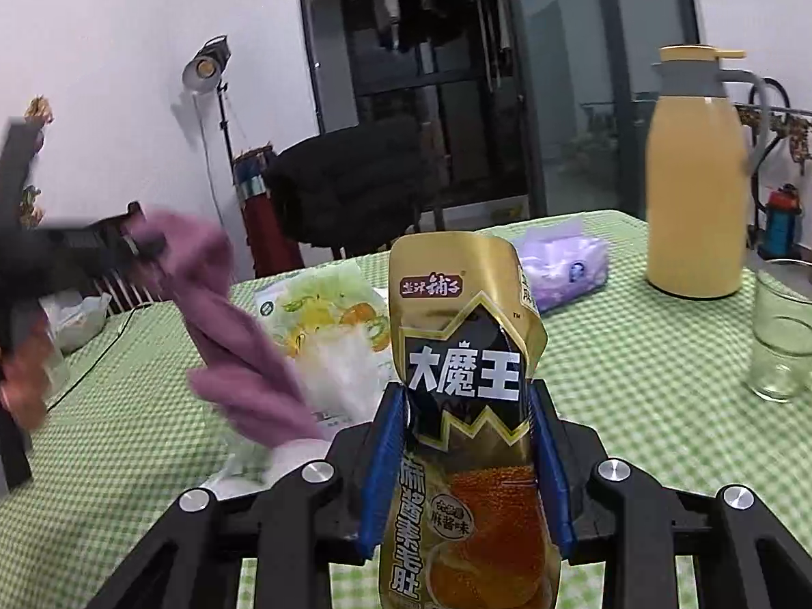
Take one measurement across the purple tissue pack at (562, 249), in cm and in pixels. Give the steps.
True size ≈ 10.0 cm
Edge pixels: (553, 224), (580, 295)
Size in the image = sqrt((580 - 553)^2 + (295 - 224)^2) = 76 px
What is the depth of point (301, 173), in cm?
112.0
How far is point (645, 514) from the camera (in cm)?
6.6
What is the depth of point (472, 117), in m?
3.546
